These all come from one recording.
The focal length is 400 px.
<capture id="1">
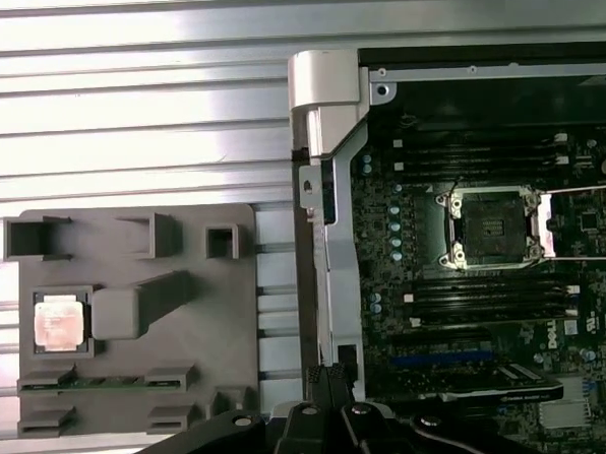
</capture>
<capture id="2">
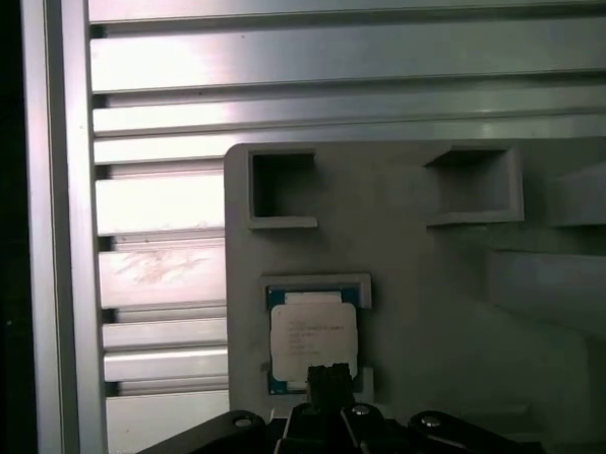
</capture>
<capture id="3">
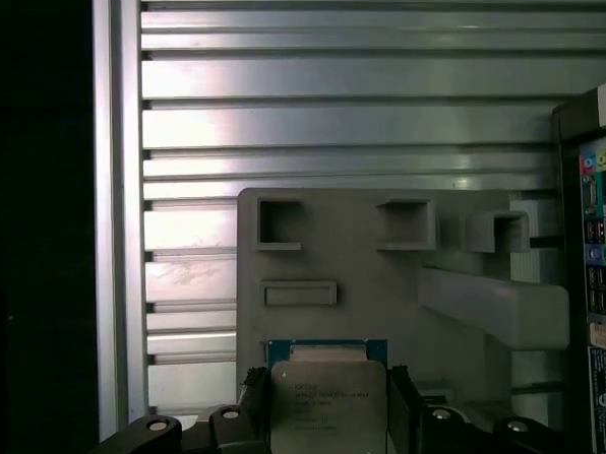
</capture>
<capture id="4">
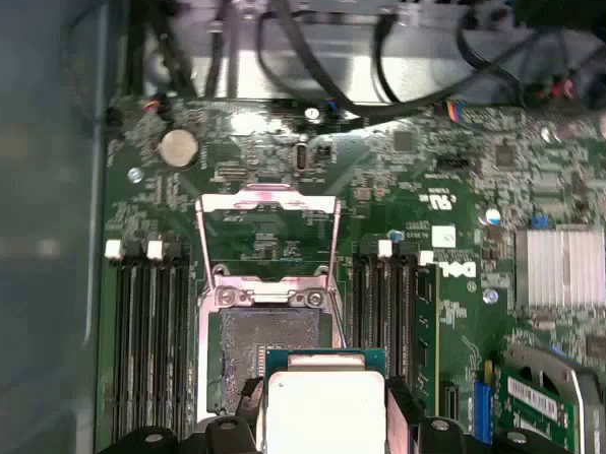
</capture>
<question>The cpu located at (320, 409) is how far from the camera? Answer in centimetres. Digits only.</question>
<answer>14.8</answer>
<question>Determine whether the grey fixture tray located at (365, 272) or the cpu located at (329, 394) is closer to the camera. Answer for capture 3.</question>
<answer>cpu</answer>
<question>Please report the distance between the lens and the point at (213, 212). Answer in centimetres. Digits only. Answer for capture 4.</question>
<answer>22.4</answer>
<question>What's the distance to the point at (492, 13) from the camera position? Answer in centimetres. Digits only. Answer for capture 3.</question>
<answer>33.6</answer>
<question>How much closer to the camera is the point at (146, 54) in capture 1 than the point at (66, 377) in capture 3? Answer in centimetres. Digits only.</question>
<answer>71.1</answer>
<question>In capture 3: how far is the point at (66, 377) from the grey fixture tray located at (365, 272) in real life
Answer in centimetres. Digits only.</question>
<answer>111.3</answer>
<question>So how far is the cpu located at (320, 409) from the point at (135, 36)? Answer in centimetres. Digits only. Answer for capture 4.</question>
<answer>22.0</answer>
